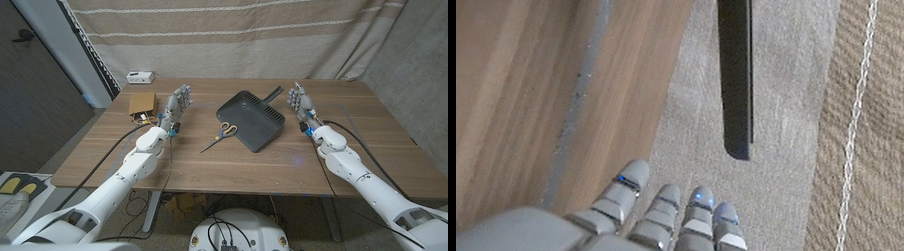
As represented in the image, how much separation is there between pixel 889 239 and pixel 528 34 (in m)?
0.499

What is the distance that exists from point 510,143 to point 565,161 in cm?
6.4

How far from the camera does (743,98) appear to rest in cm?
20.3

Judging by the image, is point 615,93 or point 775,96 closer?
point 615,93

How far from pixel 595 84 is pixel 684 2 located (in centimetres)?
26.2

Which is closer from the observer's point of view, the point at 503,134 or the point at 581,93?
the point at 503,134

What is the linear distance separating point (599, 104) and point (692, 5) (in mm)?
311

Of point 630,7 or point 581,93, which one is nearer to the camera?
point 581,93

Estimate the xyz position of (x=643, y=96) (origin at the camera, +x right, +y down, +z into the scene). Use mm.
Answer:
(-36, -28, 406)

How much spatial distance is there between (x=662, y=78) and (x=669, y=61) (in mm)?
31

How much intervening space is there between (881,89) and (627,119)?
38.3 cm

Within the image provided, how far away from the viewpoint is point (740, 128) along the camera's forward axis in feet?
0.686

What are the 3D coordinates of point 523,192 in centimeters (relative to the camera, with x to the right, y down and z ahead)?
(-8.6, 3.7, 21.3)

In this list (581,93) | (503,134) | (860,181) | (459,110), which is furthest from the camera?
(860,181)

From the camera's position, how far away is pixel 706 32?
53.9cm

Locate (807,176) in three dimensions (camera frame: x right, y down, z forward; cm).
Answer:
(19.1, 6.9, 47.6)

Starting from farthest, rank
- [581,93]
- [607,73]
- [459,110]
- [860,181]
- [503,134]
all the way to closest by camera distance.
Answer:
1. [860,181]
2. [607,73]
3. [581,93]
4. [503,134]
5. [459,110]

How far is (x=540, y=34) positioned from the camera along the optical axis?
0.198 metres

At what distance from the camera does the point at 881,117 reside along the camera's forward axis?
0.479 meters

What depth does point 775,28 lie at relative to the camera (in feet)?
1.726

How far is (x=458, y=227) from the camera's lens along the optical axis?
168 mm

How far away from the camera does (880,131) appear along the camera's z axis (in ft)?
1.565

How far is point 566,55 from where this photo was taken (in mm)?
226
